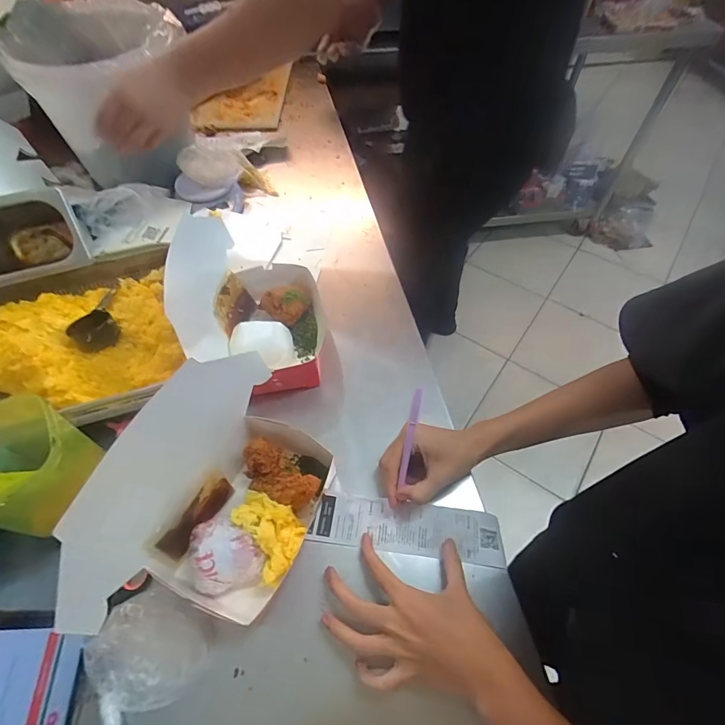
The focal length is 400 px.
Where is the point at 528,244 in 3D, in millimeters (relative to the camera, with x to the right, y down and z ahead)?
(801, -570, 1926)

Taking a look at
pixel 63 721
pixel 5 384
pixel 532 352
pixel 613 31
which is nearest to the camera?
pixel 63 721

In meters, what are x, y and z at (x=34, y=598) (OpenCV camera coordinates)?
(-0.391, 0.281, 0.475)

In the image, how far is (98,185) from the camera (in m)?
0.797

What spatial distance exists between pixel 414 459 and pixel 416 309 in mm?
1199

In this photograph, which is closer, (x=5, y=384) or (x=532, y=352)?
(x=5, y=384)

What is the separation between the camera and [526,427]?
45.4 centimetres

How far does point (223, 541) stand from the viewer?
1.283 feet

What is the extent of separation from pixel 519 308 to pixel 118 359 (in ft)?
5.056

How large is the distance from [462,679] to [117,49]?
1156 mm

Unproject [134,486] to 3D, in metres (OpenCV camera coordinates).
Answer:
(-0.204, 0.111, 0.356)

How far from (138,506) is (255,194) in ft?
2.060

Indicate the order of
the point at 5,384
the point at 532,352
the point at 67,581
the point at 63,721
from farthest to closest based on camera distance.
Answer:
the point at 532,352 > the point at 5,384 > the point at 63,721 > the point at 67,581

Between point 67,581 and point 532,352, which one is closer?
point 67,581

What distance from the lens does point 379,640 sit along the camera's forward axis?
360mm

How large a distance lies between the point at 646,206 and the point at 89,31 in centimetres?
215.7

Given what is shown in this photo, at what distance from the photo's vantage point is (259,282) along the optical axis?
1.966ft

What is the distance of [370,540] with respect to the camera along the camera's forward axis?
16.94 inches

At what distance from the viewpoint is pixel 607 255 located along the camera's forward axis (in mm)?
1861

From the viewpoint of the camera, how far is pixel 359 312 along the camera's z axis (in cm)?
61.2

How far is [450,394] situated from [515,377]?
274mm

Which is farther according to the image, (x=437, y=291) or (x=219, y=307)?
(x=437, y=291)

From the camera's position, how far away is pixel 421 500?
0.423 metres
